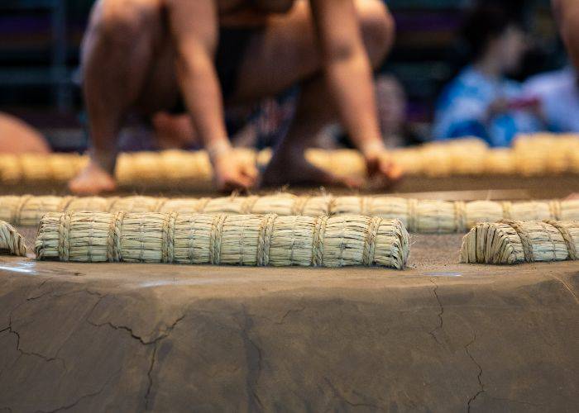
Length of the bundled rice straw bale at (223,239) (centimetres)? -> 70cm
